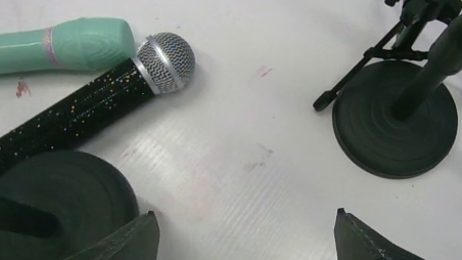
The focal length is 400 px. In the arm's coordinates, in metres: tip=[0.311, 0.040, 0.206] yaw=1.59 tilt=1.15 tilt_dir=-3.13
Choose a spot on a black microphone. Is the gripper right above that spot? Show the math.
Black microphone: at (163, 66)
Where the gripper would land: (252, 257)
Offset right in the picture ~ -0.072 m
Offset up in the picture ~ 0.150 m
Picture right, in the arm's axes = (cos(yaw), sin(yaw)) = (cos(1.59), sin(1.59)) = (-0.019, 1.000)
Picture up, in the arm's axes = (-sin(yaw), cos(yaw)) = (-1.000, -0.019)
Move = offset right * picture right + offset up * picture up = -0.072 * (-0.019, 1.000) + 0.150 * (-1.000, -0.019) = (-0.149, -0.075) m
New position = tip + move = (0.311, 0.040) + (-0.149, -0.075) = (0.162, -0.035) m
Distance to move = sqrt((-0.149)**2 + (-0.075)**2) = 0.167 m
Lined up (within 0.02 m)? 0.167 >= 0.02, so no
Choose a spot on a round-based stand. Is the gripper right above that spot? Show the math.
Round-based stand: at (393, 147)
Where the gripper would land: (252, 257)
Offset right in the picture ~ 0.121 m
Offset up in the picture ~ 0.089 m
Picture right, in the arm's axes = (cos(yaw), sin(yaw)) = (cos(1.59), sin(1.59)) = (-0.019, 1.000)
Picture up, in the arm's axes = (-sin(yaw), cos(yaw)) = (-1.000, -0.019)
Move = offset right * picture right + offset up * picture up = 0.121 * (-0.019, 1.000) + 0.089 * (-1.000, -0.019) = (-0.091, 0.119) m
New position = tip + move = (0.311, 0.040) + (-0.091, 0.119) = (0.220, 0.159) m
Distance to move = sqrt((-0.091)**2 + 0.119**2) = 0.150 m
Lined up (within 0.02 m)? 0.150 >= 0.02, so no
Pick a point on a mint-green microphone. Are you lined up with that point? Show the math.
Mint-green microphone: at (86, 44)
Where the gripper would land: (252, 257)
Offset right in the picture ~ -0.140 m
Offset up in the picture ~ 0.175 m
Picture right, in the arm's axes = (cos(yaw), sin(yaw)) = (cos(1.59), sin(1.59)) = (-0.019, 1.000)
Picture up, in the arm's axes = (-sin(yaw), cos(yaw)) = (-1.000, -0.019)
Move = offset right * picture right + offset up * picture up = -0.140 * (-0.019, 1.000) + 0.175 * (-1.000, -0.019) = (-0.172, -0.143) m
New position = tip + move = (0.311, 0.040) + (-0.172, -0.143) = (0.139, -0.103) m
Distance to move = sqrt((-0.172)**2 + (-0.143)**2) = 0.224 m
Lined up (within 0.02 m)? 0.224 >= 0.02, so no
